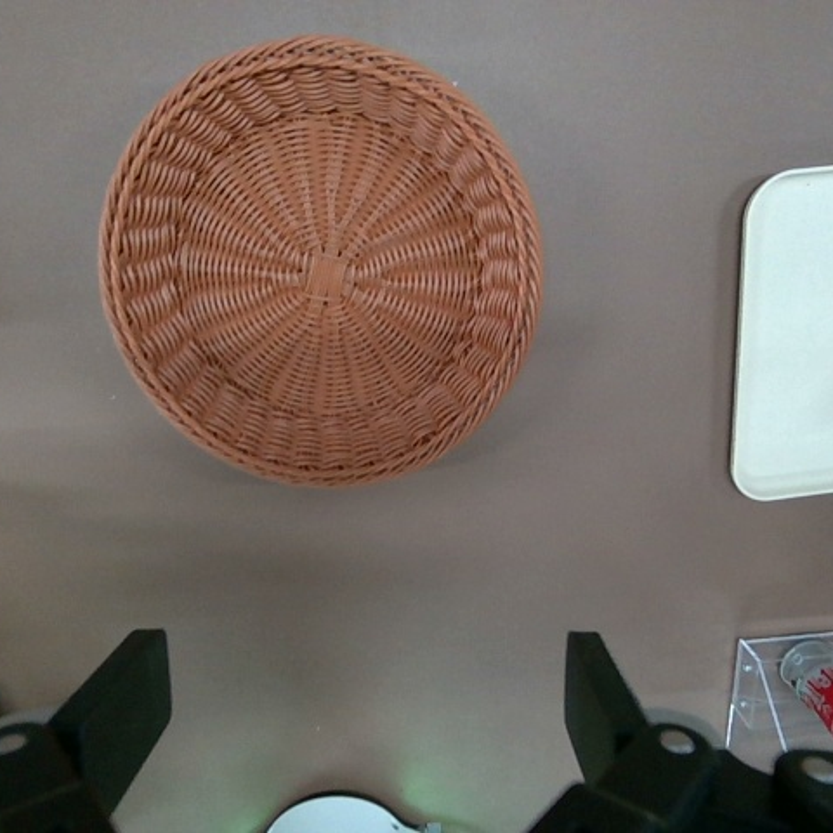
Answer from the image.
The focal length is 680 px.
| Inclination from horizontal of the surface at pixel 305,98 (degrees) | 59 degrees |
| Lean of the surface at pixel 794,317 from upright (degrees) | 90 degrees |
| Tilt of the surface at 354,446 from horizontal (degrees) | 55 degrees |
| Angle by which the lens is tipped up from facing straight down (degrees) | 18 degrees |
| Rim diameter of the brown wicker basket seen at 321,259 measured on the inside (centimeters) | 27.2 cm |
